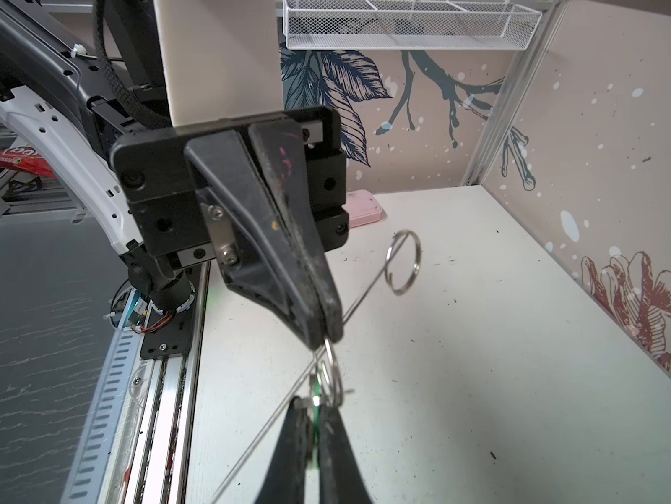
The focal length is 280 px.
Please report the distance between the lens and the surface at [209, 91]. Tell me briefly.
The surface at [209, 91] is at a depth of 4.5 inches.

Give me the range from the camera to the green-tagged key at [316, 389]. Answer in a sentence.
The range from the camera to the green-tagged key at [316, 389] is 3.5 inches.

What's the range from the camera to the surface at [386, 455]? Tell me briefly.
The camera depth at the surface at [386, 455] is 14.5 inches.

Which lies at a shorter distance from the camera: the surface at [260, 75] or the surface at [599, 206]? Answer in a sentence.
In the comparison between the surface at [260, 75] and the surface at [599, 206], the closer to the camera is the surface at [260, 75].

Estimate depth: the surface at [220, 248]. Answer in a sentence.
The distance between the lens and the surface at [220, 248] is 4.7 inches.

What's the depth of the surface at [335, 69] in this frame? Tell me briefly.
The depth of the surface at [335, 69] is 23.5 inches.

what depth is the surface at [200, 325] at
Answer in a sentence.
The estimated depth of the surface at [200, 325] from the camera is 18.1 inches.

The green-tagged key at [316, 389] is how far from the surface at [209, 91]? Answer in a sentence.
The distance of the surface at [209, 91] from the green-tagged key at [316, 389] is about 4.6 inches.

